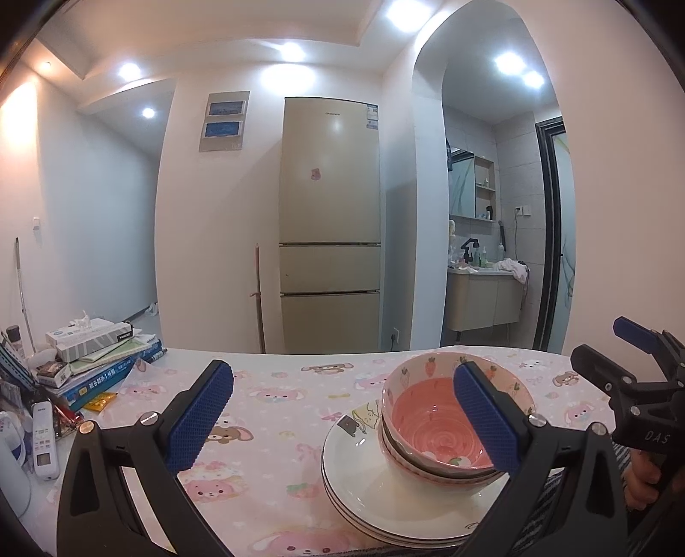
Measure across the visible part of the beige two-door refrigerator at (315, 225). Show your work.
True size ~ 50.9 cm
Opposite edges: (279, 225), (380, 225)
Size in the image = 380 - 279 = 101 px
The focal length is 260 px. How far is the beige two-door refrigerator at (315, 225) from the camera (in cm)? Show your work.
Depth = focal length * true size / size in the image = 260 * 50.9 / 101 = 131.0 cm
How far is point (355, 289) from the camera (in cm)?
134.7
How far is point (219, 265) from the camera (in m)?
1.62
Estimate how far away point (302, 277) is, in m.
1.28
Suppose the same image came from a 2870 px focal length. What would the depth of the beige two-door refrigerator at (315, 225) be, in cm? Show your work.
Depth = focal length * true size / size in the image = 2870 * 50.9 / 101 = 1446.4 cm
